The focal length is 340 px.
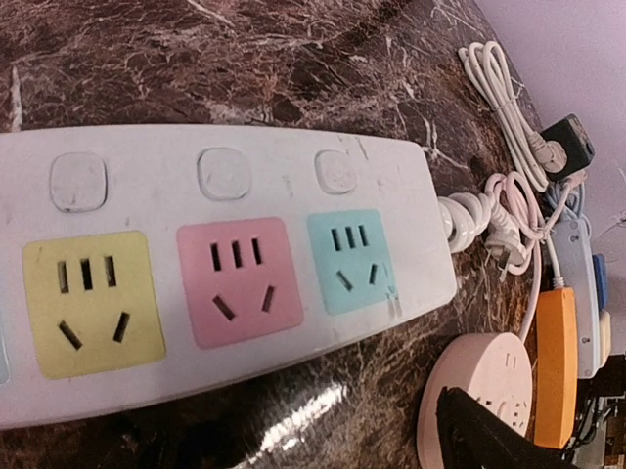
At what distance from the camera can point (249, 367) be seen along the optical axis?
0.084m

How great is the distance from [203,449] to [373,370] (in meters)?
0.084

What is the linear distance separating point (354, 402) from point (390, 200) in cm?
9.0

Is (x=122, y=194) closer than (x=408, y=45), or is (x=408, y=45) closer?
(x=122, y=194)

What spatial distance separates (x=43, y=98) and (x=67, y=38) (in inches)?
1.27

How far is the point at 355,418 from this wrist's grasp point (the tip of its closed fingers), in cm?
5.6

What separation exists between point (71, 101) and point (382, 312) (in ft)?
0.462

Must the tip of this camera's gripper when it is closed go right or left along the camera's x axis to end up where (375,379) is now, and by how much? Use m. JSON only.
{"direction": "right", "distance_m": 0.031}

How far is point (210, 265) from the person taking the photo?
0.084m

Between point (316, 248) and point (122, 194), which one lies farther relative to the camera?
point (316, 248)

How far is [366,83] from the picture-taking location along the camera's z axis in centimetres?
19.0

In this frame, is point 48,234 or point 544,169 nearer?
point 48,234

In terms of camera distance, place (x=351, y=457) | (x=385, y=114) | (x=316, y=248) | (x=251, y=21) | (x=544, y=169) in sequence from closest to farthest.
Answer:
1. (x=316, y=248)
2. (x=351, y=457)
3. (x=251, y=21)
4. (x=385, y=114)
5. (x=544, y=169)

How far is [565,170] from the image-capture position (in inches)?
11.26

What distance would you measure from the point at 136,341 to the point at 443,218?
0.147 m

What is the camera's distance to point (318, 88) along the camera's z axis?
167mm

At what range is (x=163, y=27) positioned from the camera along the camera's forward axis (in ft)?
0.414

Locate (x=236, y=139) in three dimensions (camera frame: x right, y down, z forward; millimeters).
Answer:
(-21, -29, 97)

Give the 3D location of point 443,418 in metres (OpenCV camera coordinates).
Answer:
(0.043, 0.056, 0.086)

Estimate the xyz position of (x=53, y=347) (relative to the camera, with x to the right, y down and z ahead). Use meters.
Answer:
(-0.057, 0.026, 0.059)

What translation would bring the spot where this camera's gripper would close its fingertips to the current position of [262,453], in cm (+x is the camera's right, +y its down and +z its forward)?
(-1.9, 3.1, 1.8)

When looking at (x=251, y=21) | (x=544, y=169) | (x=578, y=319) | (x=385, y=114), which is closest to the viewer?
(x=251, y=21)

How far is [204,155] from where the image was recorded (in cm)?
9.0

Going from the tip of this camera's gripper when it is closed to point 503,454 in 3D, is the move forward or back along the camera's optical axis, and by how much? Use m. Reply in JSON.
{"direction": "back", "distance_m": 0.040}

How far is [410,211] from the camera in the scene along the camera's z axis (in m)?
0.134

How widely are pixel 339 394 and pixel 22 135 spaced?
14.9cm

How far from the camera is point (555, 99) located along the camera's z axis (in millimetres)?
449
